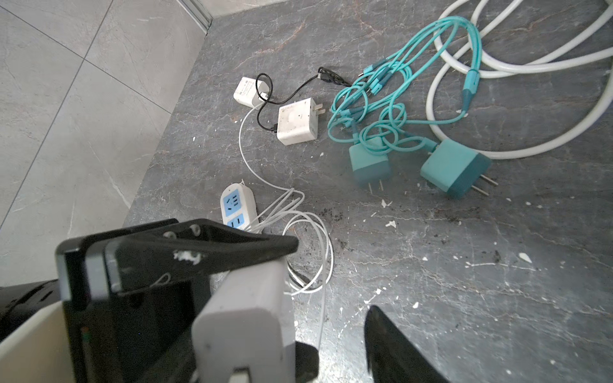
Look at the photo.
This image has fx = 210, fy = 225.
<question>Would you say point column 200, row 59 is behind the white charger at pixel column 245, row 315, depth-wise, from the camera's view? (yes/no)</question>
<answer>yes</answer>
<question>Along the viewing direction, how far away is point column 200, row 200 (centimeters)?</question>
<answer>43.2 cm</answer>
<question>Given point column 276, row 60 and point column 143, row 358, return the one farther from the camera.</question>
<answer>point column 276, row 60</answer>
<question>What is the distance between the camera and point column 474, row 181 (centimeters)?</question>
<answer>20.3 cm</answer>
